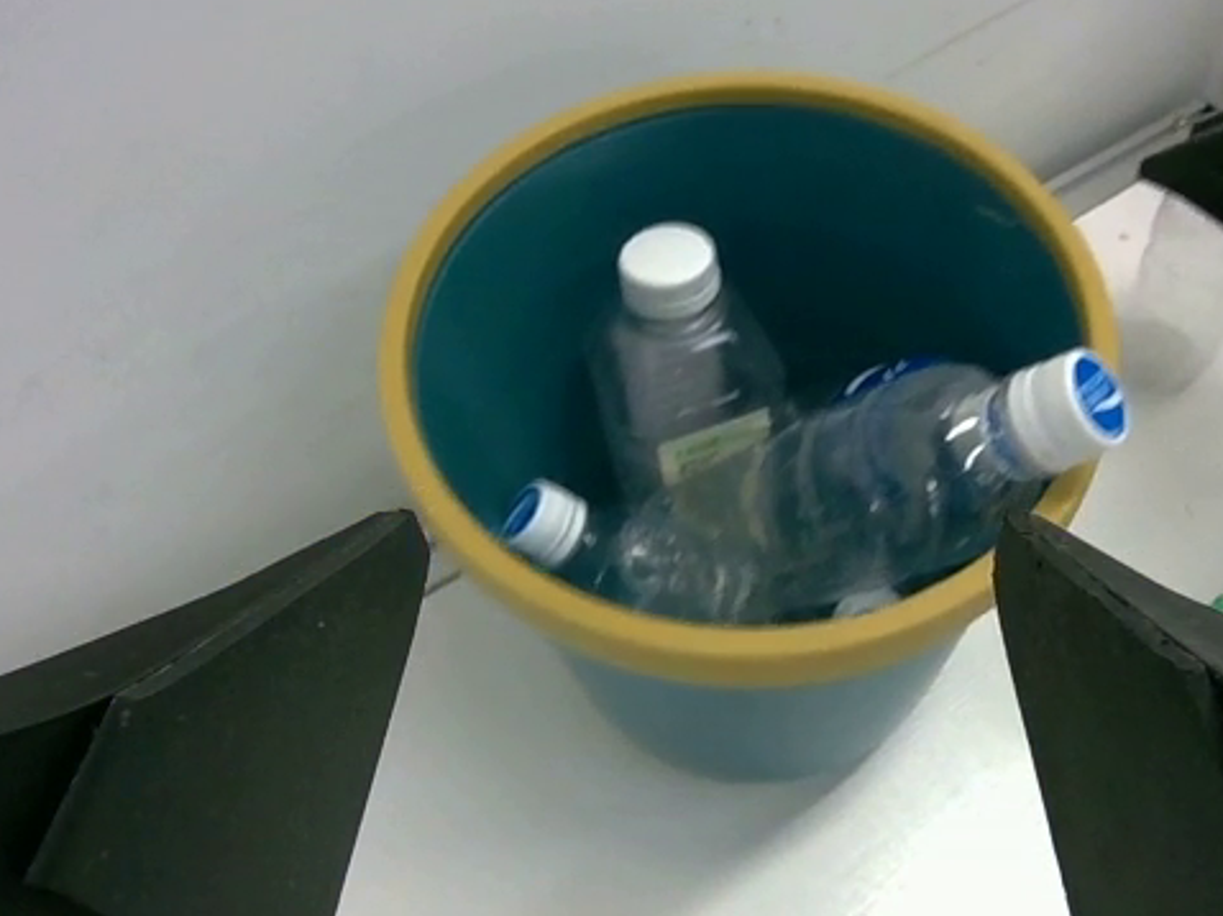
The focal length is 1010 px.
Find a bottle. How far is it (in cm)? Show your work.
Location: (686, 369)
Edge pixels: (596, 388), (747, 313)
Apparent size = sqrt((747 - 596)**2 + (388 - 313)**2) = 169 px
Physical size ~ 7.5 cm
Depth = focal length * physical size / apparent size = 1010 * 7.5 / 169 = 44.8 cm
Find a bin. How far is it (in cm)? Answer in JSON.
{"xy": [878, 231], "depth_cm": 43.2}
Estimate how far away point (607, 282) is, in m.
0.448
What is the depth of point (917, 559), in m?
0.331
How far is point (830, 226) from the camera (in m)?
0.443
